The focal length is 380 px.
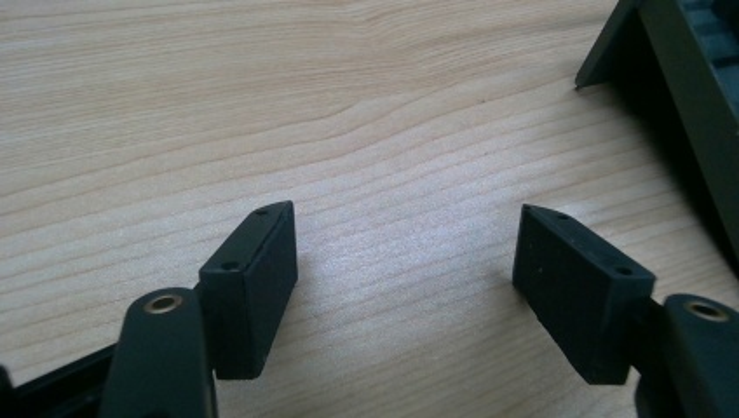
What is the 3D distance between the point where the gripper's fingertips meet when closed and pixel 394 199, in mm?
13

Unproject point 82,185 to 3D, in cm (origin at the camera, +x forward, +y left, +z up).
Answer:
(12.1, 9.3, 0.8)

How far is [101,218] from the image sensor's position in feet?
0.38

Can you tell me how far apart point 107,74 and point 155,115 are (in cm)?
3.3

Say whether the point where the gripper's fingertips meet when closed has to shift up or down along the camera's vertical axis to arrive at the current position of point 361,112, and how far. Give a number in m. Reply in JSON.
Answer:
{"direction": "up", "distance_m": 0.043}

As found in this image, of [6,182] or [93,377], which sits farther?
[6,182]

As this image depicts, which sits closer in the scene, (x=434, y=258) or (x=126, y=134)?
(x=434, y=258)

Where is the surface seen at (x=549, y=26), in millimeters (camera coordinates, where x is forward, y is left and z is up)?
(167, -80, 81)

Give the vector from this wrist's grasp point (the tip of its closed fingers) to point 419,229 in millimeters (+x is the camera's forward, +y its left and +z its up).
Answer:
(3, -6, 1)

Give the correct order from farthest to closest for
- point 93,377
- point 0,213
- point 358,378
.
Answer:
point 0,213 → point 358,378 → point 93,377

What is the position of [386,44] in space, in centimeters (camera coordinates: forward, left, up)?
(15.8, -0.7, 6.9)

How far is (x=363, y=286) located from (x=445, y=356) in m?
0.03

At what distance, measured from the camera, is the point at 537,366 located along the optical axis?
97 mm

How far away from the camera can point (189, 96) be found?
141mm

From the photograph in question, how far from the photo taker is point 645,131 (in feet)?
0.45

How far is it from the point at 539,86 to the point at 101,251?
16.2 cm

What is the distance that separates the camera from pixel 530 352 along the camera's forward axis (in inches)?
3.89

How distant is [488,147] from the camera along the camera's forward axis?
0.13 m

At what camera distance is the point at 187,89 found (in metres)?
0.14

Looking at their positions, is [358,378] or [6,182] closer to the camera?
[358,378]

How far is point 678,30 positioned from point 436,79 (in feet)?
0.24

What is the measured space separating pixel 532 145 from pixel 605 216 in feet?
0.11

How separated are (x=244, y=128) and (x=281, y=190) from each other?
31 mm

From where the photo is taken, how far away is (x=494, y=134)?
0.14 metres

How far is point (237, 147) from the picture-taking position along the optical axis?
0.13 m

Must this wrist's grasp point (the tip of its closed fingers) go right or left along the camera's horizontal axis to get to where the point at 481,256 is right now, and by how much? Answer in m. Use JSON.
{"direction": "right", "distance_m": 0.024}

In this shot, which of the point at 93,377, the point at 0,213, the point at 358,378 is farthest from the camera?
the point at 0,213
